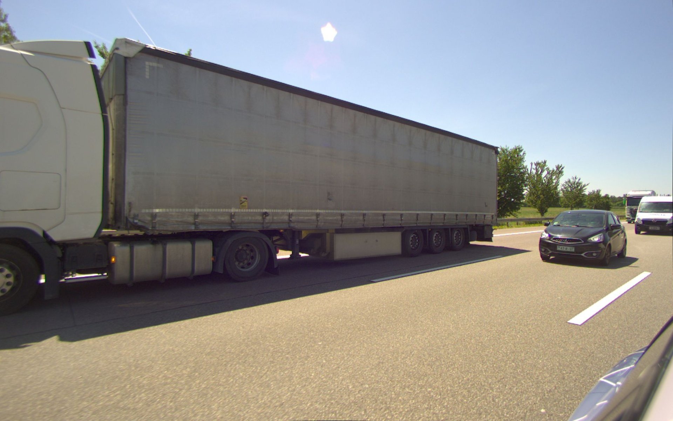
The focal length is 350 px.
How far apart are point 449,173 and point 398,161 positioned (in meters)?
2.69

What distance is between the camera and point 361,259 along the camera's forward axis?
994 centimetres

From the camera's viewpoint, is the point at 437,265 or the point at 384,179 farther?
the point at 384,179

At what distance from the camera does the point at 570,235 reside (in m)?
9.69

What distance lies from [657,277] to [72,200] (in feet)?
36.5

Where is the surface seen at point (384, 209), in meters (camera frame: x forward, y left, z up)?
(9.71, -1.46, -0.07)

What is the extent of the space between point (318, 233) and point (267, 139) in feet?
8.55

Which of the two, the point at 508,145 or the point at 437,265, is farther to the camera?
the point at 508,145

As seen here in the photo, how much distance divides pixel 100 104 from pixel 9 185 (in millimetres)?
1653

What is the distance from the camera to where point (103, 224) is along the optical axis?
18.0ft

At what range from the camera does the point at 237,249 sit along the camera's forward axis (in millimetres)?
7091

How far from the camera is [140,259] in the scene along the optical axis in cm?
584

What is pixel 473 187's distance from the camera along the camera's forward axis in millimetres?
12999

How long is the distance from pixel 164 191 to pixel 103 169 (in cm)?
93

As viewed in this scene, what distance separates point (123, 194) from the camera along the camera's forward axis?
566 cm

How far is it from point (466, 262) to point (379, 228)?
260 cm

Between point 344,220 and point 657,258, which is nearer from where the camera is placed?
point 344,220

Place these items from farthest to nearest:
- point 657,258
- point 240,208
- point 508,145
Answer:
point 508,145
point 657,258
point 240,208

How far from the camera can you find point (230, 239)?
7.60 metres

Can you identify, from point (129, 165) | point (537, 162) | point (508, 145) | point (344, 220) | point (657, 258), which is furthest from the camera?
point (537, 162)

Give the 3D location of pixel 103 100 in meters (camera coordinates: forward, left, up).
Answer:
(5.52, 3.63, 1.61)

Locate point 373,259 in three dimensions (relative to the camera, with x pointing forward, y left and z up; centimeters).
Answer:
(988, -118, -145)

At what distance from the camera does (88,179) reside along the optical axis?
535 cm
